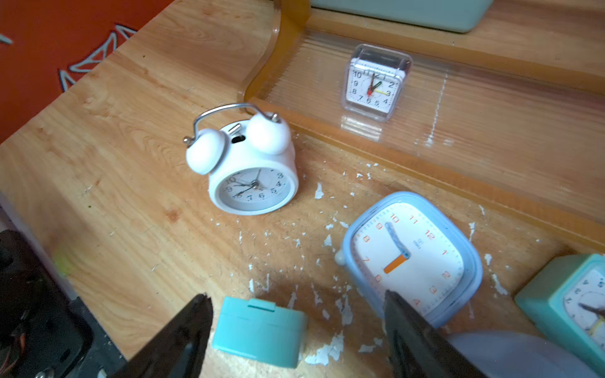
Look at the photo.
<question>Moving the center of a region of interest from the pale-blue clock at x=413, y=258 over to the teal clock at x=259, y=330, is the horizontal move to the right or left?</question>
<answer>left</answer>
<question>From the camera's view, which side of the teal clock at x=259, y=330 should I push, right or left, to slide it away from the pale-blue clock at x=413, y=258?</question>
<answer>right</answer>
